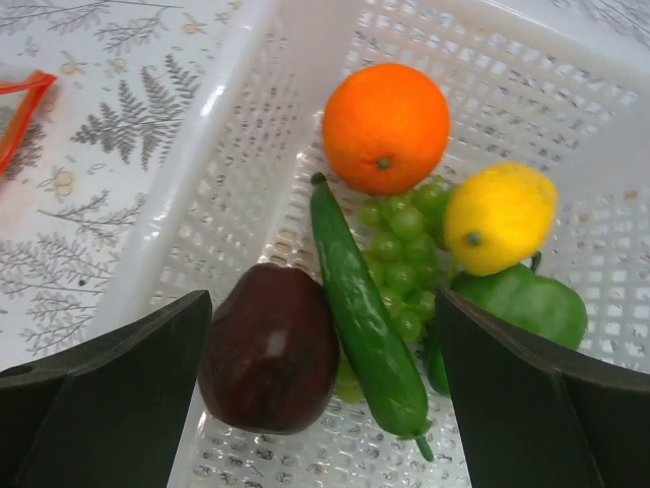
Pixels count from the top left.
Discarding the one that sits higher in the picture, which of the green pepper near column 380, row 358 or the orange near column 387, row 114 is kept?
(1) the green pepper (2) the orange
(1)
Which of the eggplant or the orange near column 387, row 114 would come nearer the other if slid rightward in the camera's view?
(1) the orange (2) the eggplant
(2)
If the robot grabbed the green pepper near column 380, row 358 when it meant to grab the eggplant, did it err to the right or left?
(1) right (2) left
(1)
